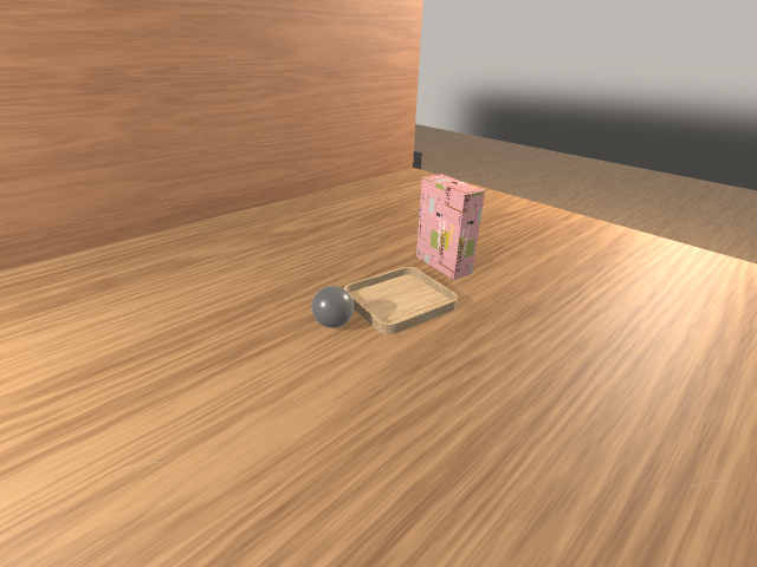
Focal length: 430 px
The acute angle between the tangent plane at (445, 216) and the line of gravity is 0°.
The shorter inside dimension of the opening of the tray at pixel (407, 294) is 116 mm.
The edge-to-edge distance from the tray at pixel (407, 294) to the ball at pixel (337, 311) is 17 mm.
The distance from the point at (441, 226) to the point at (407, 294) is 130 mm.
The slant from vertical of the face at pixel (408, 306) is 90°.
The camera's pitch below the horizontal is 30°.
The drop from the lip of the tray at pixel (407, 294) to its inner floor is 13 mm.
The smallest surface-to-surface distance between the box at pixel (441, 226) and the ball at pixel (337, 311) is 197 mm.
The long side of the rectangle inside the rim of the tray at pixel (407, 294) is 130 mm.
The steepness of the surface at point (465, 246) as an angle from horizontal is 90°.
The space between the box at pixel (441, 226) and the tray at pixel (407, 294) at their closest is 46 mm.
